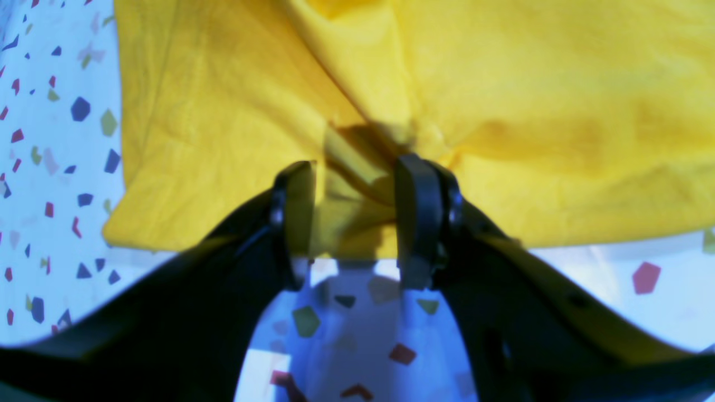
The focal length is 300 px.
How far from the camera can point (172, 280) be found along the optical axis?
6.2cm

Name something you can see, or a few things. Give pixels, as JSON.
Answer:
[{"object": "shirt", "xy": [530, 84]}]

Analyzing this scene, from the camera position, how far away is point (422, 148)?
5.34 inches

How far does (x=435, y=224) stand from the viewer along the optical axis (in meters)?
0.08

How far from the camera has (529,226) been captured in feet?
0.41

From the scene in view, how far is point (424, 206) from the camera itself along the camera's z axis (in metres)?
0.08

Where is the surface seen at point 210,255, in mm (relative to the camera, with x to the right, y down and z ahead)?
(-35, 12, 70)

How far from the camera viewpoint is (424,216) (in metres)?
0.08

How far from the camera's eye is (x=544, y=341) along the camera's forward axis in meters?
0.06

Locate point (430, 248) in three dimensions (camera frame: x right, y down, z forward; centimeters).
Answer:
(1.9, 1.2, 8.5)

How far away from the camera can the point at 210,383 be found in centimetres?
6.9
